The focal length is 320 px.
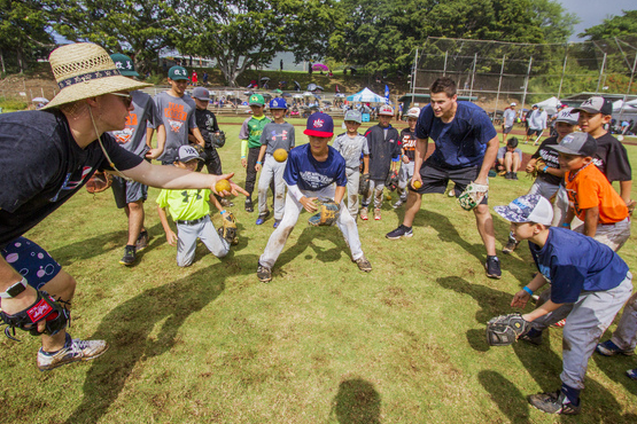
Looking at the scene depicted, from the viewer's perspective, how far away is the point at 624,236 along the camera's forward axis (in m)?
3.50

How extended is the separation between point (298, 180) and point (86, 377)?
3.02 m

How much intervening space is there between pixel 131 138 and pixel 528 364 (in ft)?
17.7

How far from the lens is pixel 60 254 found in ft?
15.4

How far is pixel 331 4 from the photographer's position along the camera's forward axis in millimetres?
44388

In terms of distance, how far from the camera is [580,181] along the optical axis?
3.26m

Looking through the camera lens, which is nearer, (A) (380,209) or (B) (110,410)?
(B) (110,410)

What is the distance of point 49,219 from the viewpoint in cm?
596

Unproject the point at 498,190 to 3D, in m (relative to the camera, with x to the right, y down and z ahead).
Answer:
(4.91, -0.59, 8.51)

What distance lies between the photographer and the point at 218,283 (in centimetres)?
411

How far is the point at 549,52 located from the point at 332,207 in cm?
3351

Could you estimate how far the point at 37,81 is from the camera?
1408 inches

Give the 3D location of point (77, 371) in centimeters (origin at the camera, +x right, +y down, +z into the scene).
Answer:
(-208, 138, 280)

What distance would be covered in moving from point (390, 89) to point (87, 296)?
1941 inches

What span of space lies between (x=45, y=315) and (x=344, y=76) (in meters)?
54.5

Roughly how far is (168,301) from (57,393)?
4.08 ft

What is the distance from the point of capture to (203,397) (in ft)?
8.49

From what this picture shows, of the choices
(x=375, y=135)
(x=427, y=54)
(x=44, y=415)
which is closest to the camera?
(x=44, y=415)

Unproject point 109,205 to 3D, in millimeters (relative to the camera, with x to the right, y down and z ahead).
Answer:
(-4516, -152, 6877)

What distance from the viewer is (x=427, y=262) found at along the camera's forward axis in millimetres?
4777

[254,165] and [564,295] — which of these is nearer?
[564,295]

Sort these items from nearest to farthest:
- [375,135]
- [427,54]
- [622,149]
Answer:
[622,149] < [375,135] < [427,54]

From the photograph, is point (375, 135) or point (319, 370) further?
point (375, 135)
